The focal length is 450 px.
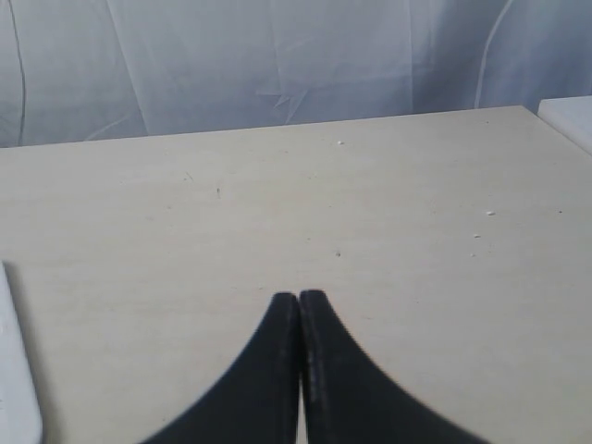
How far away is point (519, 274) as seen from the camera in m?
0.392

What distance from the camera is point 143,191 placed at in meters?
0.570

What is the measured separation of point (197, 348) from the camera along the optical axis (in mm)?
350

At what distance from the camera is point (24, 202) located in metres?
0.571

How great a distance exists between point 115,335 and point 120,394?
0.194 feet

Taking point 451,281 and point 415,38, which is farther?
point 415,38

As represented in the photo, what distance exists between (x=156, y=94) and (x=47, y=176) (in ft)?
0.930

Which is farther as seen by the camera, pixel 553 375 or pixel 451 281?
pixel 451 281

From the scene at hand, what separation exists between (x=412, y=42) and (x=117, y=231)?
0.559 metres

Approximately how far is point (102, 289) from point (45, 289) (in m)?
0.053

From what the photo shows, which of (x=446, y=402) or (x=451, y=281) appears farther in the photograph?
(x=451, y=281)

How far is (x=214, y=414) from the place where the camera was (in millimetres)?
67

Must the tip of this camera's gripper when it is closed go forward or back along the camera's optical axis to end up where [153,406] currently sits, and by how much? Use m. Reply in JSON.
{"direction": "forward", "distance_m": 0.190}

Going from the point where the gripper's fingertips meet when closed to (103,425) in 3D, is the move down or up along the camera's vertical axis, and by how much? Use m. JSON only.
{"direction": "down", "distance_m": 0.112}

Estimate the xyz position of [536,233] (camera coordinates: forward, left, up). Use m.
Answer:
(0.437, -0.229, -0.029)

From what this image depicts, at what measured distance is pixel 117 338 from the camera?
0.364 meters

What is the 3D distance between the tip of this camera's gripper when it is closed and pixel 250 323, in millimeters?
258

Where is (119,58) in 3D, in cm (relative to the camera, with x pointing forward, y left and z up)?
(81.7, 31.2, 25.6)

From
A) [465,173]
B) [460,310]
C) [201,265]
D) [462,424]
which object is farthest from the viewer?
[465,173]

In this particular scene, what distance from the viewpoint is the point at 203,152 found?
658 mm

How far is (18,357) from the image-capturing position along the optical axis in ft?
1.140

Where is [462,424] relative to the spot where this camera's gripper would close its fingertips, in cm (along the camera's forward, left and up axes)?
(16.4, -10.2, -10.3)

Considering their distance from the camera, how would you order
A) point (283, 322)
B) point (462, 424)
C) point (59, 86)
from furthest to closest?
point (59, 86)
point (462, 424)
point (283, 322)

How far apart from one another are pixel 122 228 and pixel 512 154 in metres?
0.475

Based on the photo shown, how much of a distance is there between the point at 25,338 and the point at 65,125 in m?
0.649

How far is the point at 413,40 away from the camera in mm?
764

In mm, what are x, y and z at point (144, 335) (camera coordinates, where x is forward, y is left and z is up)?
(365, 120, -106)
